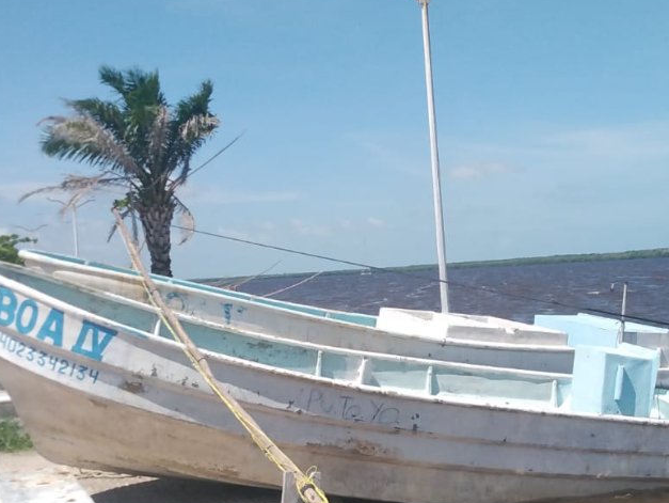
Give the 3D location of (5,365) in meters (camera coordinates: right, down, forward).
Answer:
(-3.13, 1.11, 8.32)

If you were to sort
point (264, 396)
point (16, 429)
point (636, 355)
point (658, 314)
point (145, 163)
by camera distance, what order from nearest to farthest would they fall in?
point (264, 396)
point (636, 355)
point (16, 429)
point (145, 163)
point (658, 314)

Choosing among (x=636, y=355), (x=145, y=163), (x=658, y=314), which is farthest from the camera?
(x=658, y=314)

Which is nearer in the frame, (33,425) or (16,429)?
(33,425)

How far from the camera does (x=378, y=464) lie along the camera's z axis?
8.69m

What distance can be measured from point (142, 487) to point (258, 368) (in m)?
2.63

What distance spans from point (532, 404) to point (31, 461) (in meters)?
6.24

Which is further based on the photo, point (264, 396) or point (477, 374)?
point (477, 374)

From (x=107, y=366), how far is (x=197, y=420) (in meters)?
0.99

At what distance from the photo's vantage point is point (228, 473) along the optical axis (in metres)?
8.63

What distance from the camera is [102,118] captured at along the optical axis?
48.7 ft

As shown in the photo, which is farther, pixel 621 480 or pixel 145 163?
pixel 145 163

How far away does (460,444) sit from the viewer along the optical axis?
8.75 meters

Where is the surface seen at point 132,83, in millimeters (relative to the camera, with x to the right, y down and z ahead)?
(-3485, -2901, 15285)

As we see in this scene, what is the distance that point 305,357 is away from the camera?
9.18 meters

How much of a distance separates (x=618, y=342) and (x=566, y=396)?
71.7 inches

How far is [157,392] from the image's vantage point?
26.8ft

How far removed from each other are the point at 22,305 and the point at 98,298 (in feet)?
4.02

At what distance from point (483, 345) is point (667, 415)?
102 inches

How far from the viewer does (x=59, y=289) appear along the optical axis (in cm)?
940

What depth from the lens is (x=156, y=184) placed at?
14.9 m

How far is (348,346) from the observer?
37.4ft

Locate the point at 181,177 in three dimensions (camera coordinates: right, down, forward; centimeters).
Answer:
(-264, -126, 1514)
